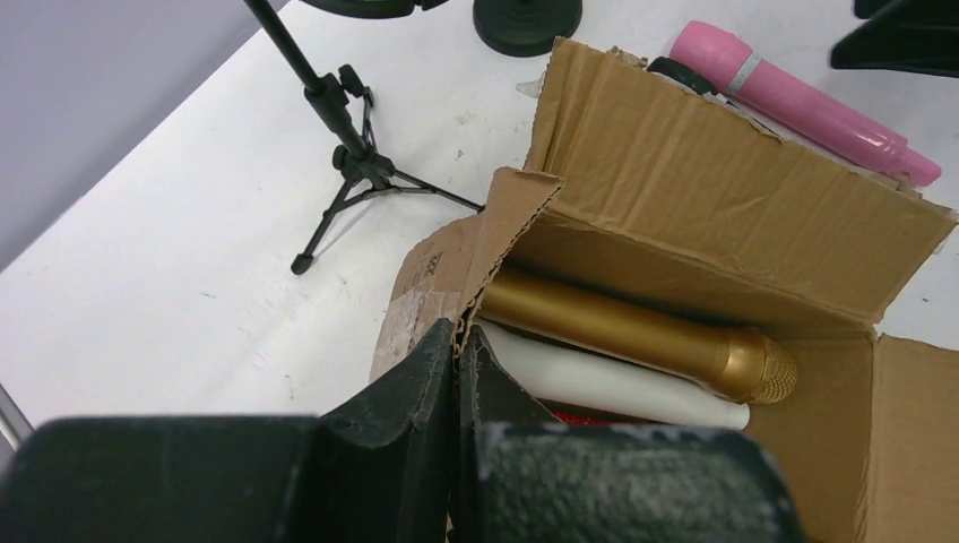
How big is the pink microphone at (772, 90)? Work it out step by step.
True size ≈ 23.6 cm
Endpoints: (680, 34), (927, 184)
Apparent size = √((927 - 680)² + (184 - 34)²) = 289 px
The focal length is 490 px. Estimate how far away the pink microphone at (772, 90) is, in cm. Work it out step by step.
Depth = focal length · true size / apparent size = 490 · 23.6 / 289 = 40.0 cm
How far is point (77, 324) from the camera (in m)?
0.47
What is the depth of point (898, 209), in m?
0.23
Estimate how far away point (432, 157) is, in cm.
46.8
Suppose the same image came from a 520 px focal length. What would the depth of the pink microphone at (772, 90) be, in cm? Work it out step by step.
Depth = focal length · true size / apparent size = 520 · 23.6 / 289 = 42.5 cm
